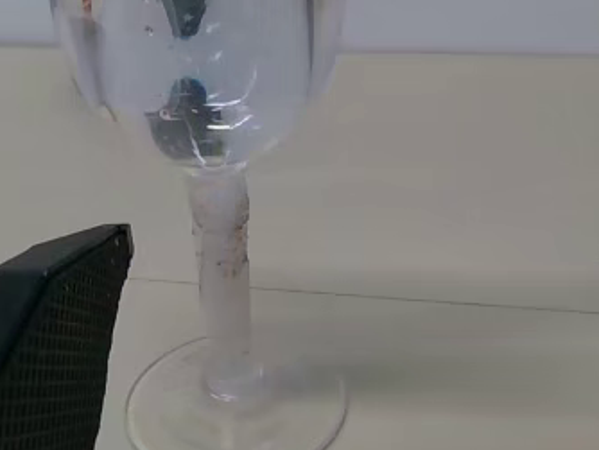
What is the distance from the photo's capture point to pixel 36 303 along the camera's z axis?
0.07 meters

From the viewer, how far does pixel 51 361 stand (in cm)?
7.4

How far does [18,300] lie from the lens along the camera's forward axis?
71 millimetres

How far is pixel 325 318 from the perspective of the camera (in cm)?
28.1

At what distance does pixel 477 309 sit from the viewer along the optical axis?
0.28 meters

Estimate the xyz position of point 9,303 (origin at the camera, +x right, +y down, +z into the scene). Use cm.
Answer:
(-2.9, 0.8, 7.1)

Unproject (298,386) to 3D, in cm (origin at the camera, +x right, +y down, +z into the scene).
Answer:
(0.0, 5.5, 24.9)

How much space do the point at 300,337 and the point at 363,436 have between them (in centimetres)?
5.1

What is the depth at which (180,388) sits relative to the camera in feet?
0.80

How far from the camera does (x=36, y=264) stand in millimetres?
79

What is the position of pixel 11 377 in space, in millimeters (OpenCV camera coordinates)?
(-26, 14, 65)

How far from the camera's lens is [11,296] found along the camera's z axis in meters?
0.07

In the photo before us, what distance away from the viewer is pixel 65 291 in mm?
77
